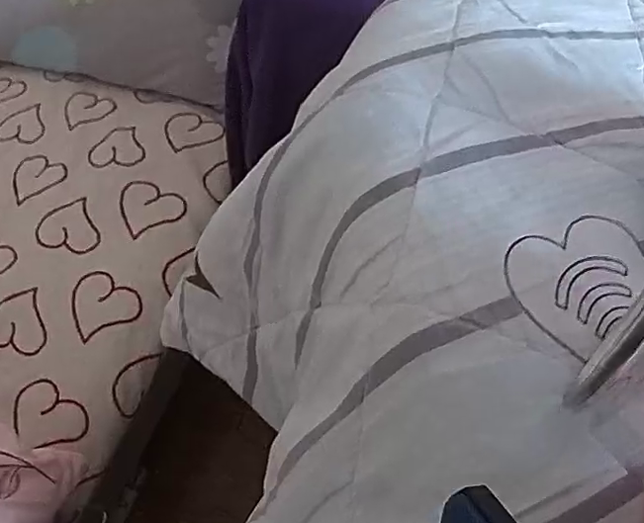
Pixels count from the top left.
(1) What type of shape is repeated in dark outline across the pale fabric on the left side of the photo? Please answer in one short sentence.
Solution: The repeated shape is a heart.
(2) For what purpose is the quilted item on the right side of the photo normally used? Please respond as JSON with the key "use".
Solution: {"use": "covering a person in bed for warmth"}
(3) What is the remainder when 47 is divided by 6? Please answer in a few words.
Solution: The remainder is 5.
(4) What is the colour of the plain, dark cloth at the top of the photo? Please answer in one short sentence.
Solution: The cloth is dark purple.
(5) quick q: the surface at column 229, row 15 farther from cam than the surface at column 479, row 48?
Solution: Yes
(6) Based on this photo, what's the distance between the surface at column 354, row 70 and the spot seen at column 446, row 180 in mm? Number only.
Solution: 84
